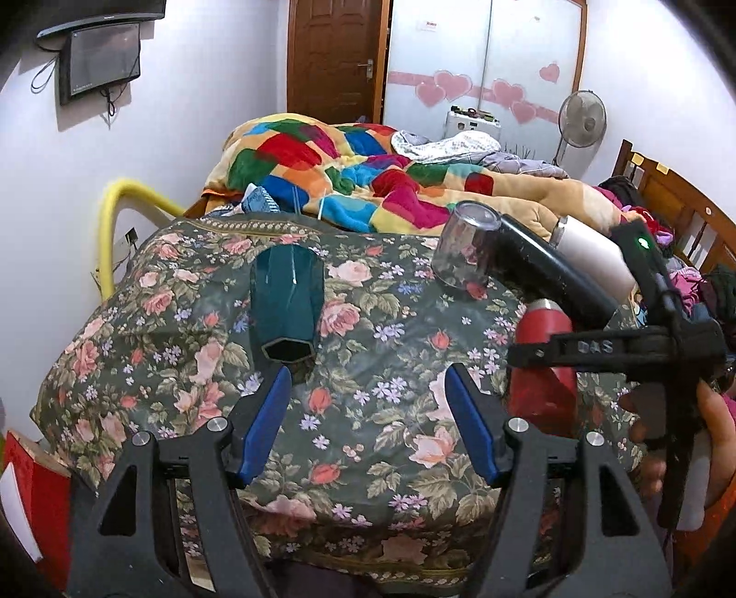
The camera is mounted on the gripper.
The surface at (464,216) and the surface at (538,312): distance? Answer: 121 mm
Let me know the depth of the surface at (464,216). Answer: 271 mm
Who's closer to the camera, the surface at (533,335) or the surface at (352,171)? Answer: The surface at (533,335)
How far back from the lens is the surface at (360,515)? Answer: 154 mm
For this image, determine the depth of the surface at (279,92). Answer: 2114 mm
